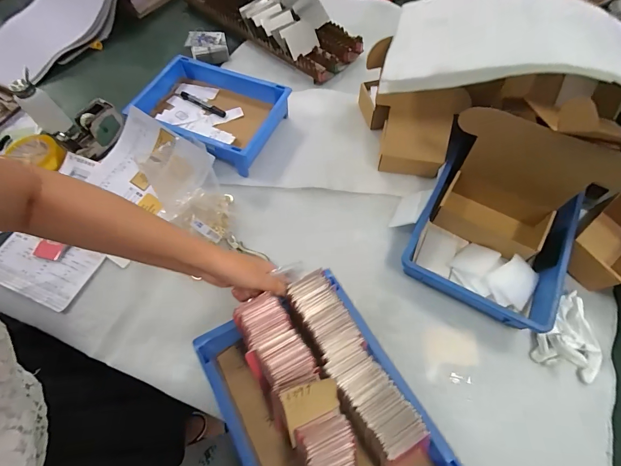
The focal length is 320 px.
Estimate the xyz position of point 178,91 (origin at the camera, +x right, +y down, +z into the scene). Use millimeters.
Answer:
(-318, -341, 778)

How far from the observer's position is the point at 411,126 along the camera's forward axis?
64.9cm

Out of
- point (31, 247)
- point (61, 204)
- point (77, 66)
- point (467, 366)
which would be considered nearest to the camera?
point (61, 204)

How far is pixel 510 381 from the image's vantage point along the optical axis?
52.2 centimetres

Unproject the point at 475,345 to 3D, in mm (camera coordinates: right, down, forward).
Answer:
(281, 191, 548)

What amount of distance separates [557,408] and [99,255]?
839mm

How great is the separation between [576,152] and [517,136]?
7.9 centimetres

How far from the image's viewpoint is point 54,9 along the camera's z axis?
966 mm

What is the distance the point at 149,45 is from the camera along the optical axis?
948 millimetres

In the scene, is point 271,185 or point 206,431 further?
point 206,431

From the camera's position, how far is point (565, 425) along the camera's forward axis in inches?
19.13

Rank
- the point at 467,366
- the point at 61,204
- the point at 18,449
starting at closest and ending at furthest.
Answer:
1. the point at 18,449
2. the point at 61,204
3. the point at 467,366

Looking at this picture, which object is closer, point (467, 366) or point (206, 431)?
point (467, 366)

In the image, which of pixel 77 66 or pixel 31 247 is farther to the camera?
pixel 77 66

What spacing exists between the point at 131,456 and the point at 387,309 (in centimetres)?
50.0

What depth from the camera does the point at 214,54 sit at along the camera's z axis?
867 millimetres

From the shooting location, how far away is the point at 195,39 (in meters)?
0.879

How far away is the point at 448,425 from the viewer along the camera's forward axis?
1.601ft

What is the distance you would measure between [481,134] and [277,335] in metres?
0.455

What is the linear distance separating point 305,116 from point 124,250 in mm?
516

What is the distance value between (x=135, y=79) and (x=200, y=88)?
27.6cm

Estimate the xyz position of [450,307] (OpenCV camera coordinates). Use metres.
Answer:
(0.251, 0.133, 0.575)

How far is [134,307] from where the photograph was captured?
568 mm
